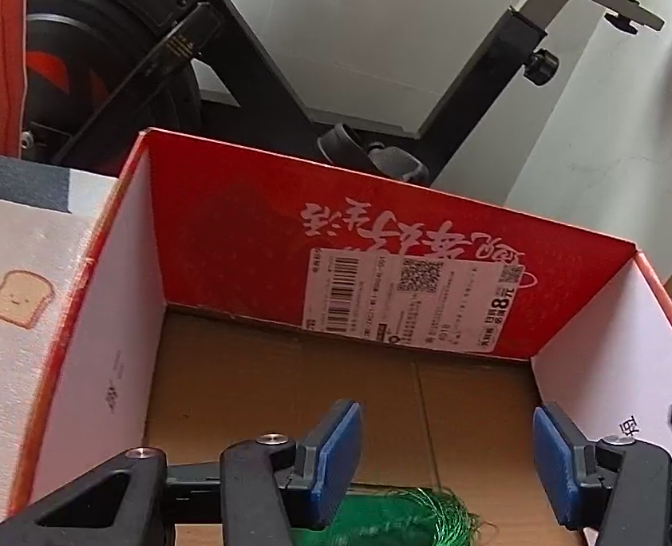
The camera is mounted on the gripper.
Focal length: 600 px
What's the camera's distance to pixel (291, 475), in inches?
4.1 in
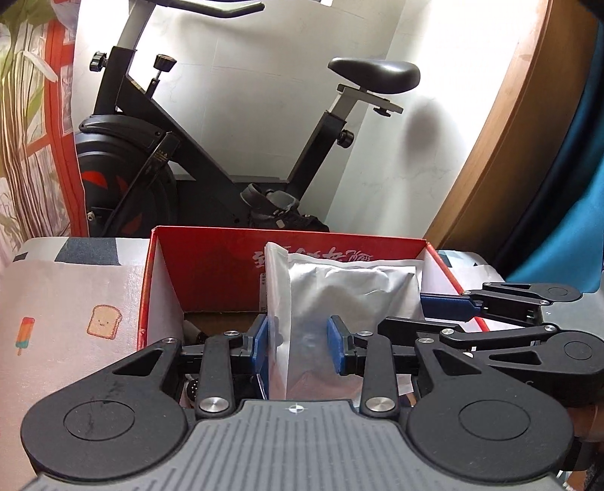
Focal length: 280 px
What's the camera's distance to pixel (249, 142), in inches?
38.2 in
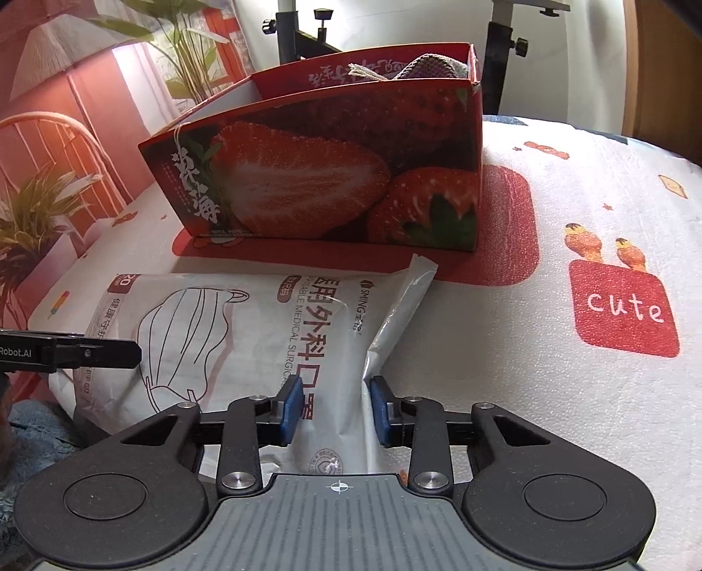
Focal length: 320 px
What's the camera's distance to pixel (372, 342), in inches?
6.0 in
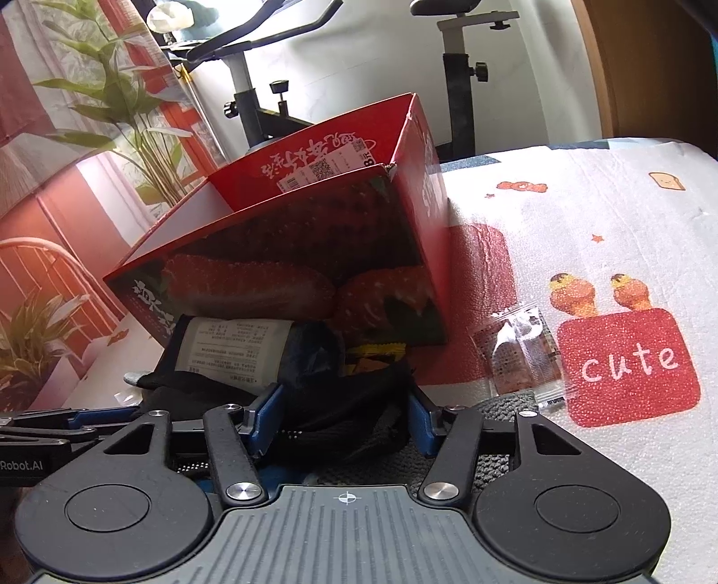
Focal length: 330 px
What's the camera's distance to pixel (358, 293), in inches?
8.1 in
